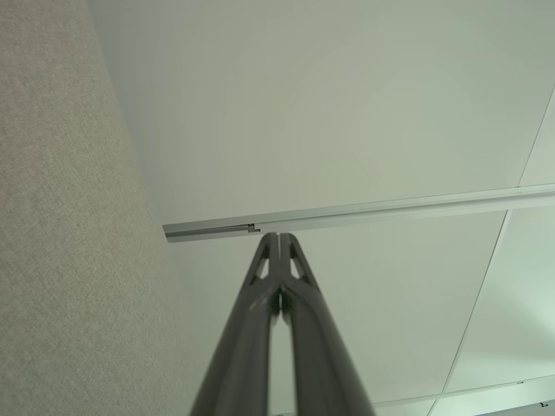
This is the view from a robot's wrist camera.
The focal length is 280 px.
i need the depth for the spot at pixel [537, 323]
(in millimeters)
The spot at pixel [537, 323] sits 1098 millimeters from the camera.
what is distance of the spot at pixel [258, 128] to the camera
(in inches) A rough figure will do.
Relative to the camera, the spot at pixel [258, 128] sits at a depth of 27 inches.
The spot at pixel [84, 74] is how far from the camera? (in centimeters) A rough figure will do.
From the lens, the spot at pixel [84, 74] is about 29 centimeters away.
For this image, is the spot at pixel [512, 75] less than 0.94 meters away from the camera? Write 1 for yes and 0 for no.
1
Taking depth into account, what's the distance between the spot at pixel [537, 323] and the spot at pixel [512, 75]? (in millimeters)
Between the spot at pixel [537, 323] and the spot at pixel [512, 75], the distance is 1058 millimeters.
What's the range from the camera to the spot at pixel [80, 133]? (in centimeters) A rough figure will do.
Along the camera's viewing axis, the spot at pixel [80, 133] is 26 centimeters out.
